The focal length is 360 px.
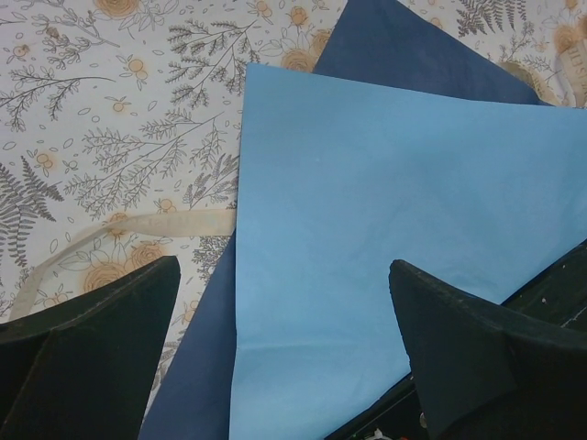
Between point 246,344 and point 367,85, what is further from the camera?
point 367,85

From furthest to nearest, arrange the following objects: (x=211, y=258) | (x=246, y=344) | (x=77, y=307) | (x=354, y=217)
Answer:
(x=354, y=217) > (x=211, y=258) > (x=246, y=344) > (x=77, y=307)

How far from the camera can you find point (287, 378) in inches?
12.82

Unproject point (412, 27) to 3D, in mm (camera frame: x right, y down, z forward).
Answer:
(142, -220, 400)

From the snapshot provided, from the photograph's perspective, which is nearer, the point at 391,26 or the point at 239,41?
the point at 239,41

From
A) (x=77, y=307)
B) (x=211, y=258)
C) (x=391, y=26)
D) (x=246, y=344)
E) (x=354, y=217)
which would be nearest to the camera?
(x=77, y=307)

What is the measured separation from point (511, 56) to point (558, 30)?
84 millimetres

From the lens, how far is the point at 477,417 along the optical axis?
8.2cm

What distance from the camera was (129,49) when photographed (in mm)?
328

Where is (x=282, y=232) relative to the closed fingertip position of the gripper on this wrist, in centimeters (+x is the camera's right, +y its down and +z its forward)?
(-0.2, -0.9, 20.0)

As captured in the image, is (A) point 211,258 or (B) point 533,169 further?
(B) point 533,169

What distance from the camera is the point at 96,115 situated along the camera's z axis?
1.048ft

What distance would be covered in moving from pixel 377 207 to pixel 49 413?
1.112 feet

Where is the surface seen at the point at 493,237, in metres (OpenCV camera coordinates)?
(0.233, 0.016, 0.401)

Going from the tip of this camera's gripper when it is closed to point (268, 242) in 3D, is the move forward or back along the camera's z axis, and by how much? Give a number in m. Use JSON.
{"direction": "forward", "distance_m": 0.195}

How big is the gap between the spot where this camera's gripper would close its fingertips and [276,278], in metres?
0.194

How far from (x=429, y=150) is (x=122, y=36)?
1.071ft

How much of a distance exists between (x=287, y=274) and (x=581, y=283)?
39.4 cm

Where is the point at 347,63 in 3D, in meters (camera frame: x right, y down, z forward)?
(0.065, -0.169, 0.379)

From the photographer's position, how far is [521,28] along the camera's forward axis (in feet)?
1.443

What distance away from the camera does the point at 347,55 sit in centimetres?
38.0

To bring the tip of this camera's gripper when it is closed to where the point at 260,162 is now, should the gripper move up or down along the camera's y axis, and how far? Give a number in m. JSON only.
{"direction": "up", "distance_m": 0.077}

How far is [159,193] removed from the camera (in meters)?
0.331

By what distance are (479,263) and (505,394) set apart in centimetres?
36.3

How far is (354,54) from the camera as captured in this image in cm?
38.2

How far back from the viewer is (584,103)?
46.2 cm

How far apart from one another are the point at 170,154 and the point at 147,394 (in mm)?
255
